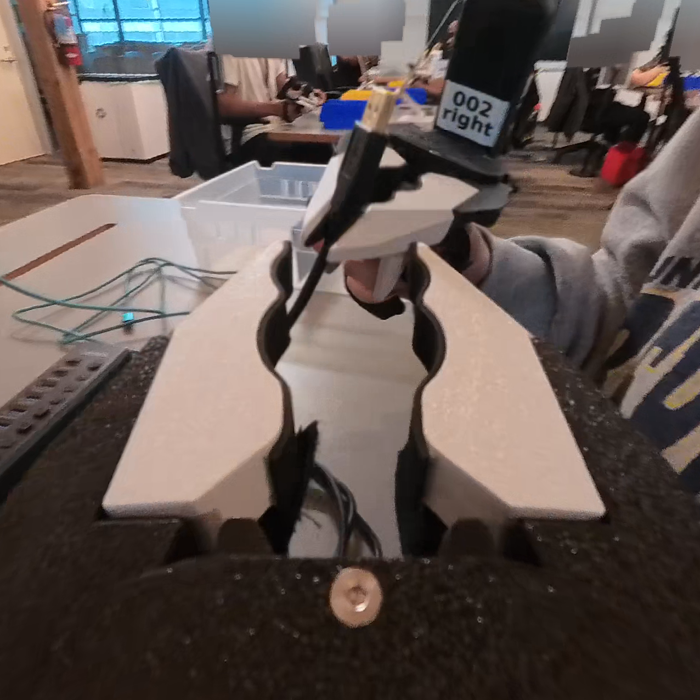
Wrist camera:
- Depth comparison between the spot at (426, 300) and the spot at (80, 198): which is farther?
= spot at (80, 198)
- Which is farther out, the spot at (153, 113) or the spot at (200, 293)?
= spot at (153, 113)
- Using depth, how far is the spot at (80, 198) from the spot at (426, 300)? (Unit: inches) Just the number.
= 36.7
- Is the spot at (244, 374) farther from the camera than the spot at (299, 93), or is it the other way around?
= spot at (299, 93)
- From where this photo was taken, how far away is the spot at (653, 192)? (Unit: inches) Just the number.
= 12.3
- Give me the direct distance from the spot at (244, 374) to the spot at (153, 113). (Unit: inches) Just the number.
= 198.4
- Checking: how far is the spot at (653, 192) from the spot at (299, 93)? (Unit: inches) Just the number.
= 83.9
